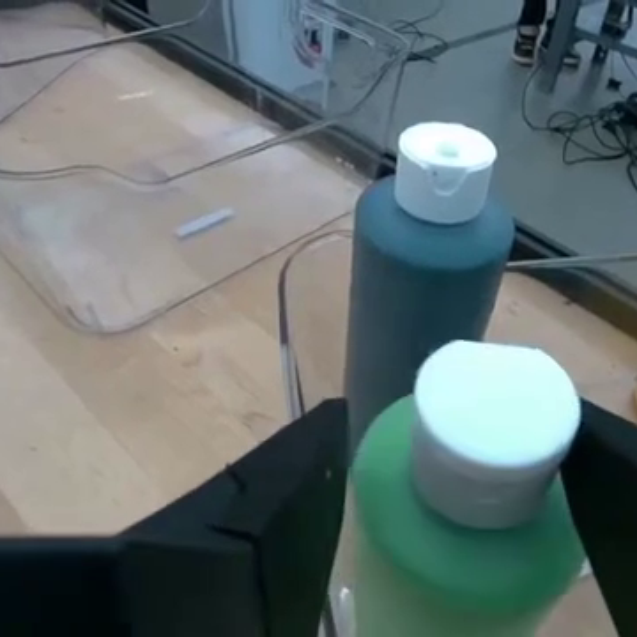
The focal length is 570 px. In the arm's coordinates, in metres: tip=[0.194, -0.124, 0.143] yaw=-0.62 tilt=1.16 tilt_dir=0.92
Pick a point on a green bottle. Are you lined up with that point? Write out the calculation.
Green bottle: pixel (485, 505)
Spot straight below the gripper: (451, 418)
Offset right in the image ≈ 0.003 m
Offset up in the image ≈ -0.021 m
Image right, in the arm's axes = (cos(yaw), sin(yaw)) = (cos(-0.62), sin(-0.62)) = (0.814, -0.581)
Image up, in the arm's axes = (-sin(yaw), cos(yaw)) = (0.581, 0.814)
Move = offset right · image right + offset up · image up = 0.003 · (0.814, -0.581) + (-0.021) · (0.581, 0.814) = (-0.010, -0.019) m
New position = tip + move = (0.194, -0.124) + (-0.010, -0.019) = (0.184, -0.143) m
Length of the move = √((-0.010)² + (-0.019)²) = 0.021 m
Lined up (within 0.02 m)? 0.021 ≥ 0.02, so no
